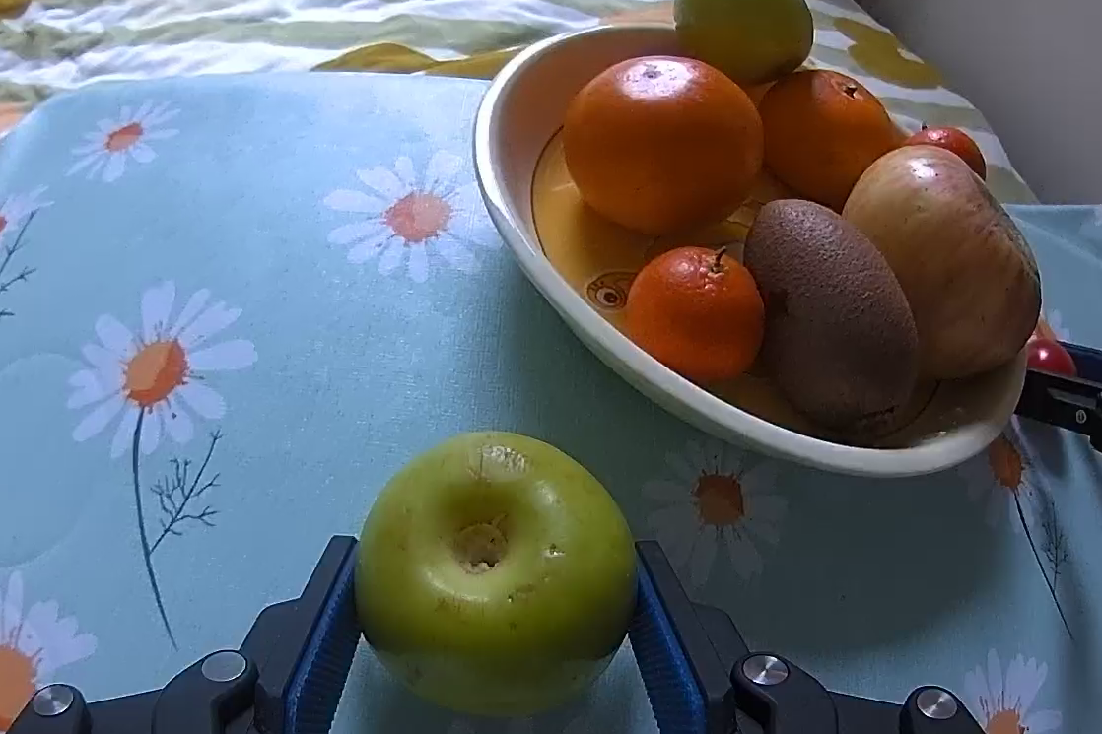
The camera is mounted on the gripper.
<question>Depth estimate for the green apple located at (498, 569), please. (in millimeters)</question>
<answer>about 100 mm</answer>
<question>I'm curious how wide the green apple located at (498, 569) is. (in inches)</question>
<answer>about 2.0 in</answer>
